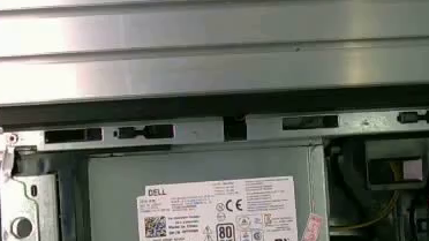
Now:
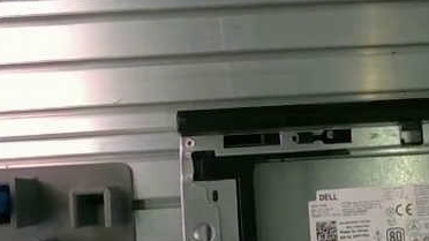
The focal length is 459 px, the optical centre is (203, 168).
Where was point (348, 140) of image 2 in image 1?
[171, 135]
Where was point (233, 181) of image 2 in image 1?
[52, 176]
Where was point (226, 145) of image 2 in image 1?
[48, 141]
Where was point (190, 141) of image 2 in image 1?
[13, 136]
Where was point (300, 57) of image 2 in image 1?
[199, 54]
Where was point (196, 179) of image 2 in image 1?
[16, 174]
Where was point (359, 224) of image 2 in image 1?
[188, 219]
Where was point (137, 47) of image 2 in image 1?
[37, 45]
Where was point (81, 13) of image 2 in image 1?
out of view
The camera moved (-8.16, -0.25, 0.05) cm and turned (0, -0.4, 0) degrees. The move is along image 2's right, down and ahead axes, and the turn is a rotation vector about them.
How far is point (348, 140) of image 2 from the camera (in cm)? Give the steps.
Match in image 1: (171, 135)
Lens distortion: small
Without the rotation = (171, 135) rotated by (0, 0.4, 0) degrees = (174, 135)
Parallax in x = 174 - 348 = -174 px
Pixels from centre = 174 - 203 = -29 px
Depth = (focal length × move right - pixels from centre × move ahead) / parallax = (459 × (-8.16) - (-29) × 0.05) / (-174) = (-3745.44 - (-1.45)) / (-174) = -3743.99 / (-174) = 21.5 cm
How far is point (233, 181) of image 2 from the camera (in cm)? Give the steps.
Match in image 1: (52, 176)
Lens distortion: small
Without the rotation = (52, 176) rotated by (0, 0.4, 0) degrees = (56, 176)
Parallax in x = 56 - 233 = -177 px
Pixels from centre = 56 - 203 = -147 px
Depth = (focal length × move right - pixels from centre × move ahead) / parallax = (459 × (-8.16) - (-147) × 0.05) / (-177) = (-3745.44 - (-7.35)) / (-177) = -3738.09 / (-177) = 21.1 cm
